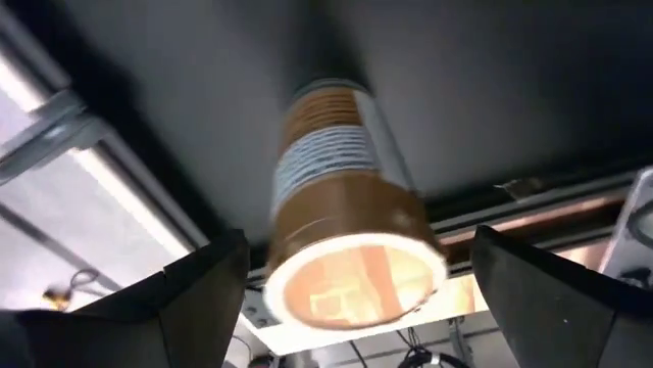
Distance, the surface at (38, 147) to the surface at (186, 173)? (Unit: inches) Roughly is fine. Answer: 3 in or so.
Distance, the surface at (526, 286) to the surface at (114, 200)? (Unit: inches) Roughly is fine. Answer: 9 in or so.
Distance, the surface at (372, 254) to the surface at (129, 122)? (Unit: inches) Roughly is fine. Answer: 6 in or so.
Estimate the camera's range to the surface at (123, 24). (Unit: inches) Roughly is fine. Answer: Roughly 6 in from the viewpoint.
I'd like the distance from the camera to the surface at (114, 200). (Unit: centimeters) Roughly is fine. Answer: Depth: 22 cm.
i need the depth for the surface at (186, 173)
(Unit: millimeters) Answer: Depth: 211 mm.
